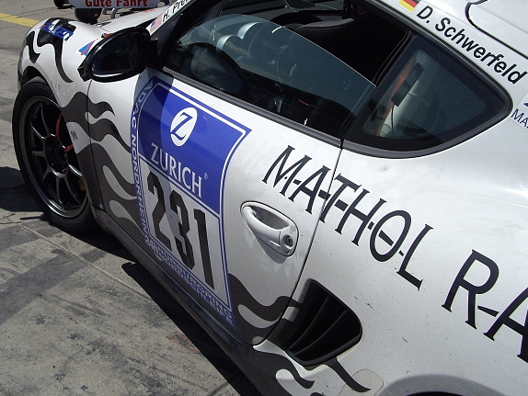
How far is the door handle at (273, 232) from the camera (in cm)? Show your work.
Opposite edges: (241, 206), (296, 246)
Real span: about 14.3 cm
Span in the image = sqrt((296 - 241)^2 + (246 - 206)^2) = 68 px
Focal length: about 810 px
Distance from the camera = focal length * real span / span in the image = 810 * 14.3 / 68 = 170.3 cm
